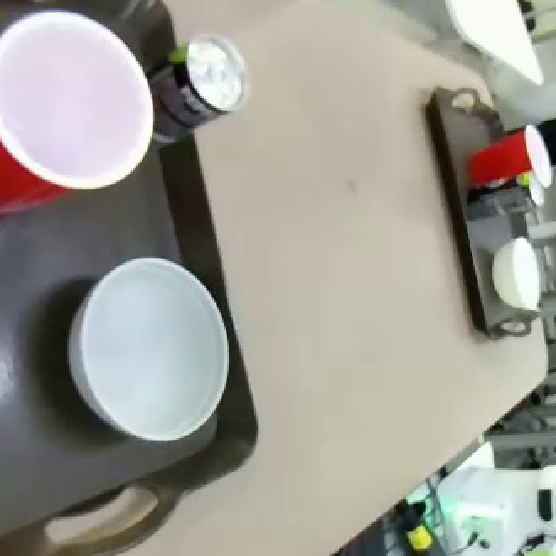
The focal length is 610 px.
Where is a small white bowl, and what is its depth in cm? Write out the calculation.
Location: (514, 270)
Endpoints: (516, 240), (516, 307)
Span in the image = 307 - 240 = 67 px
Actual span: about 10.4 cm
Distance from the camera = focal length * actual span / span in the image = 610 * 10.4 / 67 = 94.7 cm
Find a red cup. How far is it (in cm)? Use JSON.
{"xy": [58, 122], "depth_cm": 33.7}
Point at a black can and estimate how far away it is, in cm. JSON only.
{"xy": [199, 85], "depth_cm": 33.0}
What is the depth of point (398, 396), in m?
0.69
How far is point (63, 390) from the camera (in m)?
0.36
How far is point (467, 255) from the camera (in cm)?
85.9
